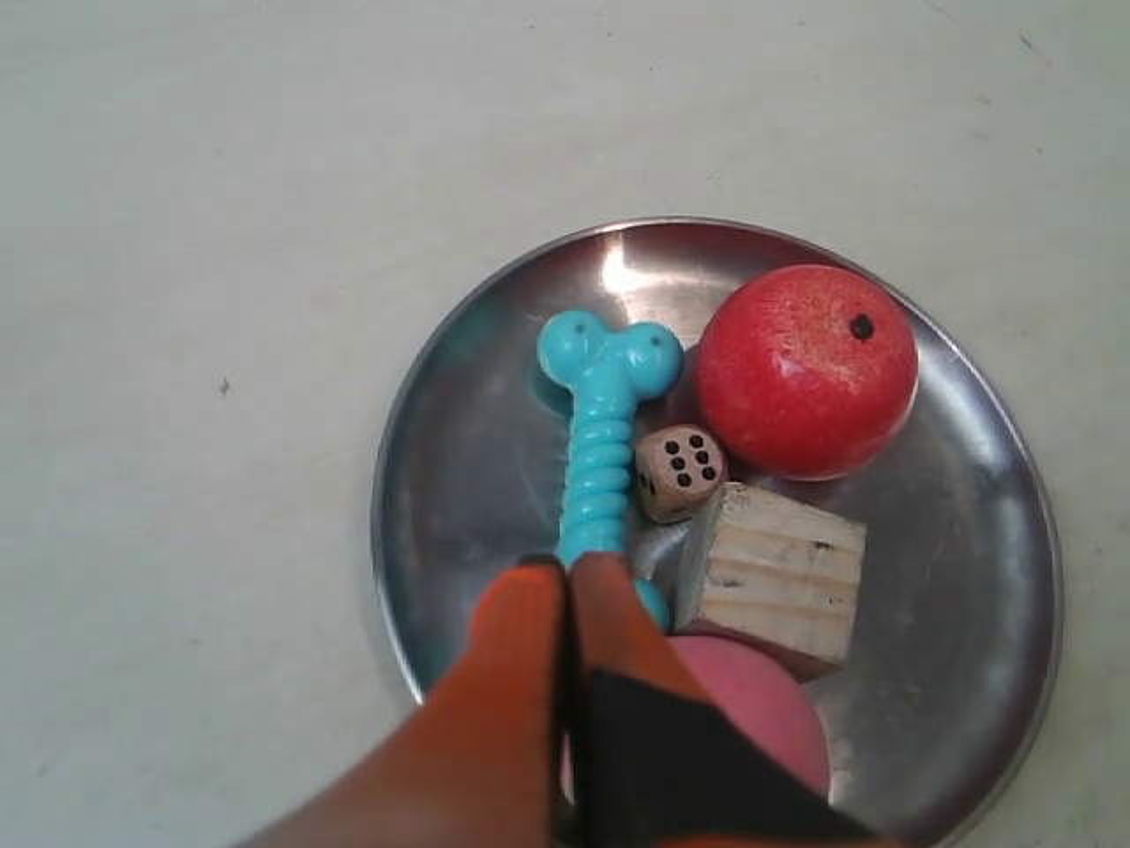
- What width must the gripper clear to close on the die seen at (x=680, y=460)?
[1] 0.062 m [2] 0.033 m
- 2
